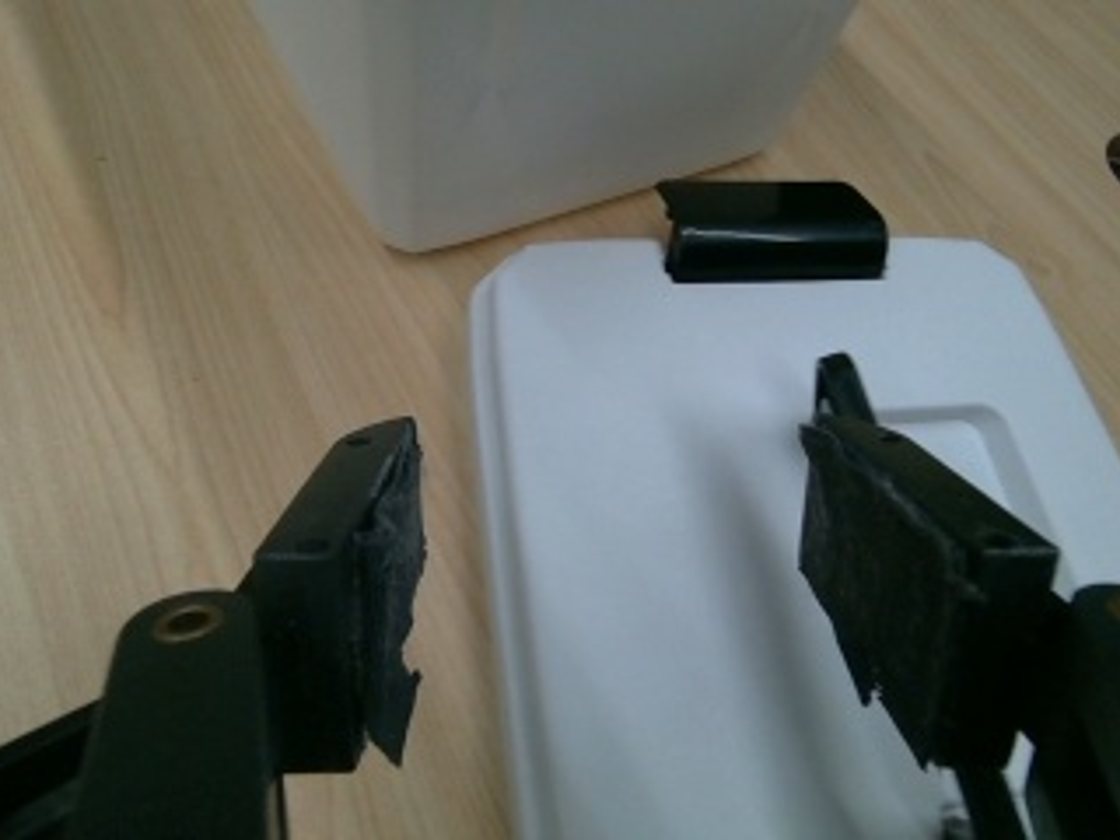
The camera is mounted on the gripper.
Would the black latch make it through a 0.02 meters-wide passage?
Nope
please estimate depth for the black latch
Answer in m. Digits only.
0.215
